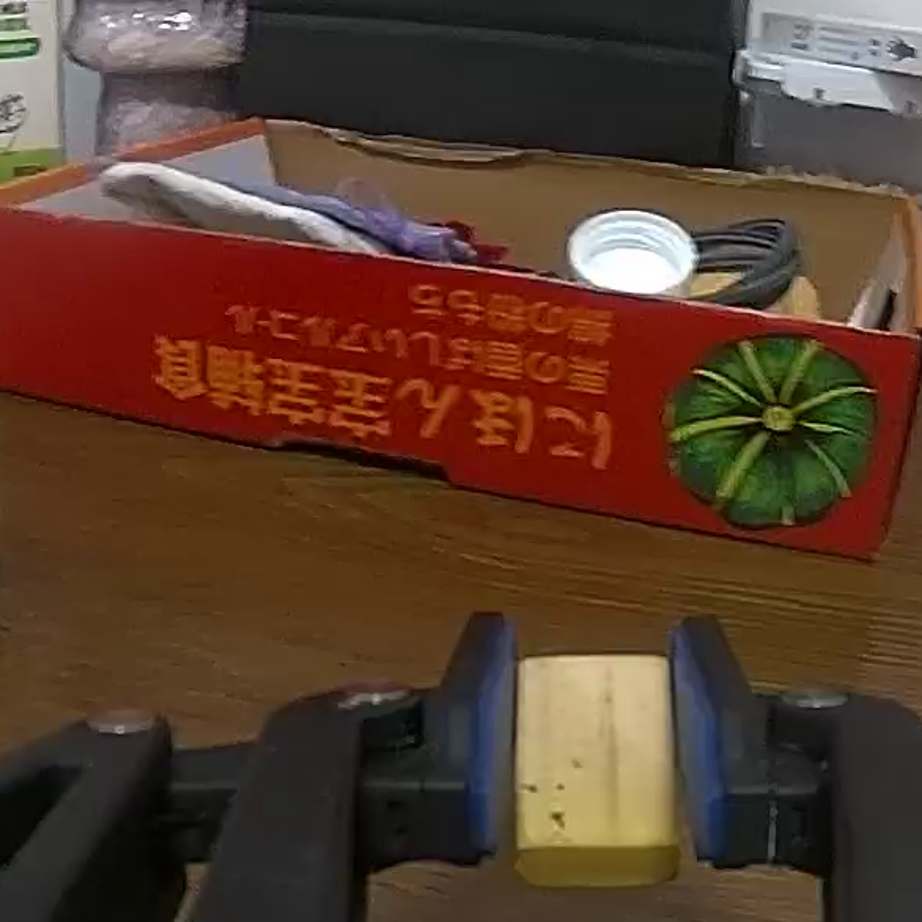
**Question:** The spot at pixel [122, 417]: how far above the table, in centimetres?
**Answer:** ~0.0 cm

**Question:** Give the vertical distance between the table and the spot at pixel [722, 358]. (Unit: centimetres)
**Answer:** ~5.7 cm

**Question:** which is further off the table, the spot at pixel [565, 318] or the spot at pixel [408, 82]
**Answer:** The spot at pixel [408, 82]

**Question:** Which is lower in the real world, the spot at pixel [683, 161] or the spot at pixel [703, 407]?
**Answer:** The spot at pixel [703, 407]

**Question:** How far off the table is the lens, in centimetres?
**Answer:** ~16.0 cm

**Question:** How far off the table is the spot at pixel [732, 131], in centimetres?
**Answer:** ~8.7 cm

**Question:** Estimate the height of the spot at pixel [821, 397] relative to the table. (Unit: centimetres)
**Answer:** ~5.0 cm

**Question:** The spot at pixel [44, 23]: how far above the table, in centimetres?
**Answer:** ~12.0 cm

